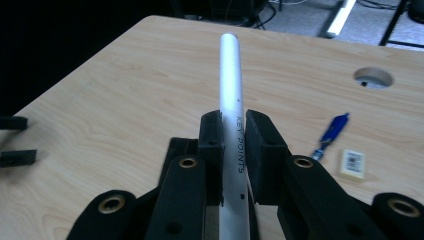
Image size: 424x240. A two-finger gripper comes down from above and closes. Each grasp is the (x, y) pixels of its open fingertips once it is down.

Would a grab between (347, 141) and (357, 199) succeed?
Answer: Yes

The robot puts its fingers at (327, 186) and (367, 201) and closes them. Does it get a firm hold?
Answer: No

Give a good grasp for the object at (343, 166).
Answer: [[328, 161], [373, 173]]

